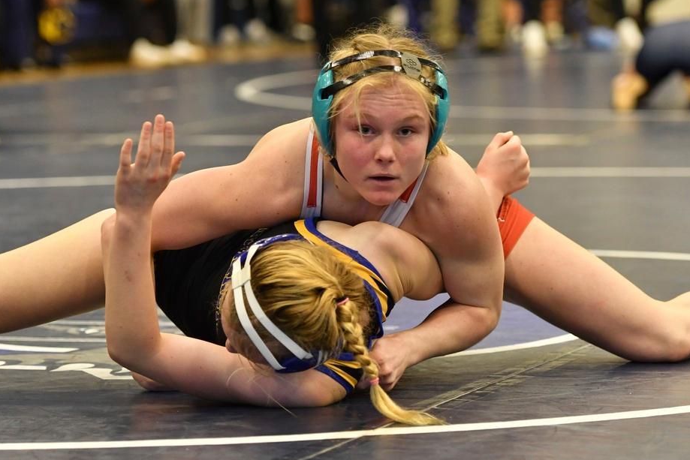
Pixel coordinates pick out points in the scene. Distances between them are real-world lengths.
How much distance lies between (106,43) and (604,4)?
22.5 ft

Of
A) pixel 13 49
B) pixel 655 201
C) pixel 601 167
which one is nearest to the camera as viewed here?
pixel 655 201

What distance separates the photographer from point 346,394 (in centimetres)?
285

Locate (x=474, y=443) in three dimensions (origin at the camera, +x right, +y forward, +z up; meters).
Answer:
(0.22, 2.46, -0.37)

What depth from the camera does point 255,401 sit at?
109 inches

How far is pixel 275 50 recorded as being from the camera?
17.3 metres

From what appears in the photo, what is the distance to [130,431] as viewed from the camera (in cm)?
261

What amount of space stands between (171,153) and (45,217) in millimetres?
2995

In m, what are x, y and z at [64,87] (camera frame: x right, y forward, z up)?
(-2.34, 11.91, 1.19)

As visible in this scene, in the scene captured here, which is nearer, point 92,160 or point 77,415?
point 77,415

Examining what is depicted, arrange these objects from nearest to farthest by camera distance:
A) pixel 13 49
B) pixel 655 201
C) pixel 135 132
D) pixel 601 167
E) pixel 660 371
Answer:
pixel 660 371 → pixel 655 201 → pixel 601 167 → pixel 135 132 → pixel 13 49

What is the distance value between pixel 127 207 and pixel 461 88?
9017 mm

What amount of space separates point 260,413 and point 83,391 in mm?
442

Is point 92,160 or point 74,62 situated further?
point 74,62

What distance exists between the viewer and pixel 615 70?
43.0ft

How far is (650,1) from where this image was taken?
1455cm

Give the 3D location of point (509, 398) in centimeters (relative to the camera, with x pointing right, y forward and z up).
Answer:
(32, 280, -33)

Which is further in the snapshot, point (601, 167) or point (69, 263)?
point (601, 167)

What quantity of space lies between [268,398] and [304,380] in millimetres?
78

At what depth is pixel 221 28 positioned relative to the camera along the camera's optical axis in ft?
57.8

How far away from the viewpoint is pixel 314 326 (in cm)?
253

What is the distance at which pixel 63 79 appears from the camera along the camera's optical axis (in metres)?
12.8

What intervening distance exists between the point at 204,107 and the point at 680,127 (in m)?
3.48
